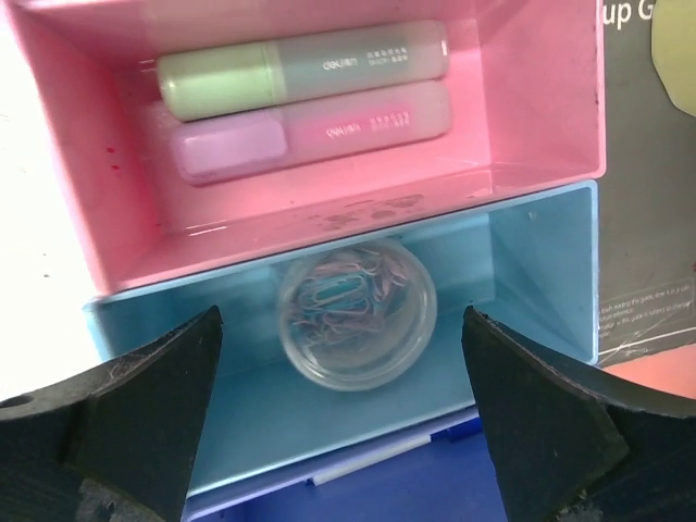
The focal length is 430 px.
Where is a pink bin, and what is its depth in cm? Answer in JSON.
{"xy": [523, 81], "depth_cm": 17.2}
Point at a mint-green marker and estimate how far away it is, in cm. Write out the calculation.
Pixel: (235, 78)
Edge pixels: (161, 90), (447, 49)
Apparent size = √((447 - 161)² + (90 - 49)²) = 289 px
Real size ≈ 11.7 cm
Distance from the camera = focal length × real size / apparent size = 430 × 11.7 / 289 = 17.4 cm
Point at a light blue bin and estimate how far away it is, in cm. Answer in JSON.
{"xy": [516, 258], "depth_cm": 20.2}
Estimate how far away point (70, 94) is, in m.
0.117
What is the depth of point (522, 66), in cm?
17.0
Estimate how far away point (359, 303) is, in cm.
17.8
